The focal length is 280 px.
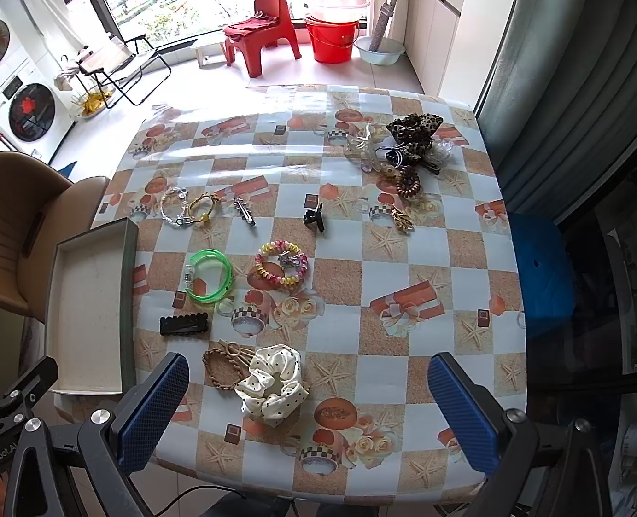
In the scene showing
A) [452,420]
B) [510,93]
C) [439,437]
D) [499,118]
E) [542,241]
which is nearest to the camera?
[452,420]

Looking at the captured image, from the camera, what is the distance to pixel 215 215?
43.4 centimetres

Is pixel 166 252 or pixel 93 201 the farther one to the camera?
pixel 93 201

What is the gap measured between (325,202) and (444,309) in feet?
0.777

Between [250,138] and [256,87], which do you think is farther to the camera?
[256,87]

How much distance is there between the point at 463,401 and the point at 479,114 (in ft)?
2.249

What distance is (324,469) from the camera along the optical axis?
0.914ft

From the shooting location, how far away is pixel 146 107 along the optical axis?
4.941ft

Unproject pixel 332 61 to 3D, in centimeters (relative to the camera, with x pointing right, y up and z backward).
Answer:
(10.6, 128.8, -152.3)

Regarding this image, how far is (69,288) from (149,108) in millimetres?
1691

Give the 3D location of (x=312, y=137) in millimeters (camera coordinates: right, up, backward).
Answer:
(-9, 223, -489)

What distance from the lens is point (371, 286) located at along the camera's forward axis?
1.245ft

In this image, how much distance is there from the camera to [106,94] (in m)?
1.624

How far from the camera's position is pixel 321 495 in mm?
262

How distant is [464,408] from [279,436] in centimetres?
29.7

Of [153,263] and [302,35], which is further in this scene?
[302,35]

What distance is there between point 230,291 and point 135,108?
6.594 ft

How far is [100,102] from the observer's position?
5.299ft

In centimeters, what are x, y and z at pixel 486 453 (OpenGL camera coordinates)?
(5.2, -5.8, -6.0)

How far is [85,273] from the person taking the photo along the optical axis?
397 mm

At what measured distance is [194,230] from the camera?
42.5 cm

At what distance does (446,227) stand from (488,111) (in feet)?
1.058

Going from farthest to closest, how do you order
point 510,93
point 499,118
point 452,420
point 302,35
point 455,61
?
point 302,35, point 455,61, point 499,118, point 510,93, point 452,420
